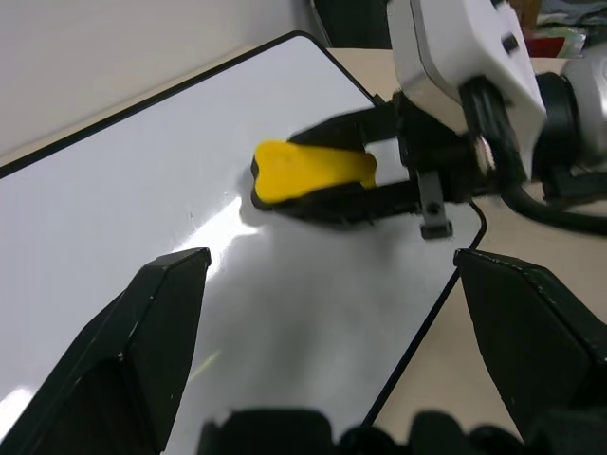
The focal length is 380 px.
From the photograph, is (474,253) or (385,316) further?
(385,316)

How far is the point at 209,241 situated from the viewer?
0.185 meters

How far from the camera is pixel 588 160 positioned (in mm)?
161

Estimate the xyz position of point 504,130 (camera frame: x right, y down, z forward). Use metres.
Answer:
(0.056, -0.028, 0.103)

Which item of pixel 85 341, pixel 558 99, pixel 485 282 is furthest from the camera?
pixel 558 99

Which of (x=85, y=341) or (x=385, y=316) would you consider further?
(x=385, y=316)

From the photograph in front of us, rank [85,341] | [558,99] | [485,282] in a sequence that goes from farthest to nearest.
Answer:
1. [558,99]
2. [485,282]
3. [85,341]

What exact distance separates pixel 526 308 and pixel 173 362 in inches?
2.83

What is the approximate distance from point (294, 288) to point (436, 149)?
0.095 metres

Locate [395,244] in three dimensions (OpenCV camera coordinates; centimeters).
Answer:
(5.4, 0.9, 22.2)

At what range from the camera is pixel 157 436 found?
2.68 inches

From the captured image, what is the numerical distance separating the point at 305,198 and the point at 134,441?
0.443 ft

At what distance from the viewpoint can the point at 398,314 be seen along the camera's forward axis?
206mm

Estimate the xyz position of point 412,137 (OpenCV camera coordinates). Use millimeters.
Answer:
(46, -39, 159)

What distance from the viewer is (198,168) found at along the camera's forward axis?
0.198 metres

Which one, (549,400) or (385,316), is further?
(385,316)

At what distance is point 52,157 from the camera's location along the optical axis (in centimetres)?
16.8

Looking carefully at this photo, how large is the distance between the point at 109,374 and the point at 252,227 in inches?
5.53

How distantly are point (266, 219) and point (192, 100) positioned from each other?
81 mm

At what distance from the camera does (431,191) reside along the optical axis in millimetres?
158

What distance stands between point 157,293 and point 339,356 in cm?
13.6

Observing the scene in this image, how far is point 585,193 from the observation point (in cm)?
16.0

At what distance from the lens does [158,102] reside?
0.203 meters
